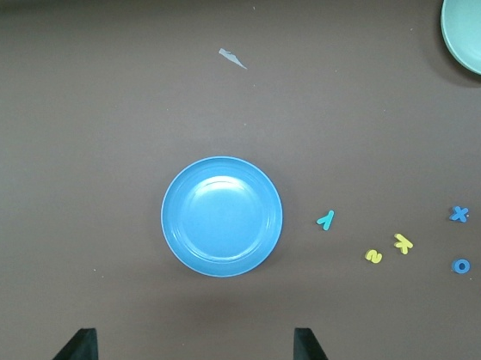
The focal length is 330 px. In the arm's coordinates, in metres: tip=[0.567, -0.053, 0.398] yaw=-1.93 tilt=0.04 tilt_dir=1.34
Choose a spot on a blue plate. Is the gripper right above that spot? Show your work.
Blue plate: at (221, 206)
Where the gripper would land: (221, 224)
Gap right in the image ≈ 0.000 m
Gap up in the image ≈ 0.031 m
Image right, in the arm's axes = (cos(yaw), sin(yaw)) = (cos(-1.93), sin(-1.93)) = (-0.352, -0.936)
Image up, in the arm's axes = (-sin(yaw), cos(yaw)) = (0.936, -0.352)
Move = gap right * image right + gap up * image up = 0.000 * (-0.352, -0.936) + 0.031 * (0.936, -0.352) = (0.029, -0.011) m
Goal = tip + move = (0.567, -0.053) + (0.029, -0.011) = (0.596, -0.064) m
Length of the move = sqrt(0.029^2 + (-0.011)^2) = 0.031 m
Lined up (within 0.02 m)? 0.031 >= 0.02, so no
